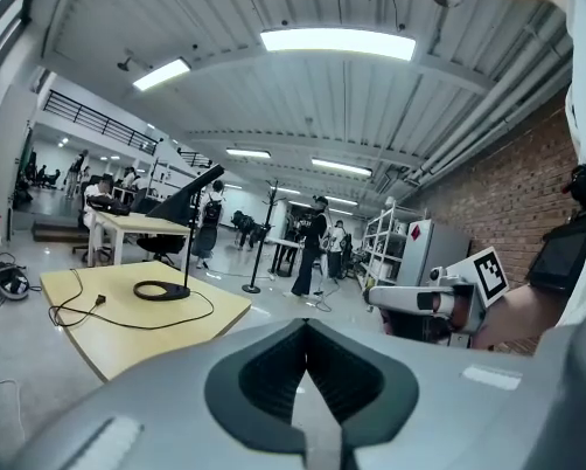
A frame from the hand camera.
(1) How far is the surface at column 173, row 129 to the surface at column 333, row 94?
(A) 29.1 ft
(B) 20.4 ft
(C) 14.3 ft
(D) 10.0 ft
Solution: C
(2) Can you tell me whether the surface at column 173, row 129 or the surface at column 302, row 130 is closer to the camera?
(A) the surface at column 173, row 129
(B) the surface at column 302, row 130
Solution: B
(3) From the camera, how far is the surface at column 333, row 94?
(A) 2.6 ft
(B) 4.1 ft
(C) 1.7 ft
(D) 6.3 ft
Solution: D
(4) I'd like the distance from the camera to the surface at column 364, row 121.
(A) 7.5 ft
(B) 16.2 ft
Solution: A
